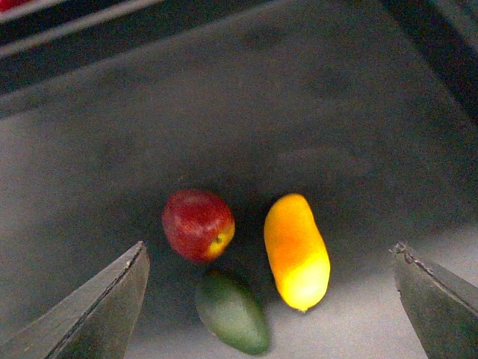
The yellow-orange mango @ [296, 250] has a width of 54 mm.
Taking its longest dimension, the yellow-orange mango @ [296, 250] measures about 104 mm.
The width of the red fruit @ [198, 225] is 74 mm.
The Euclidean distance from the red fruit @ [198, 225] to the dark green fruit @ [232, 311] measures 81 mm.
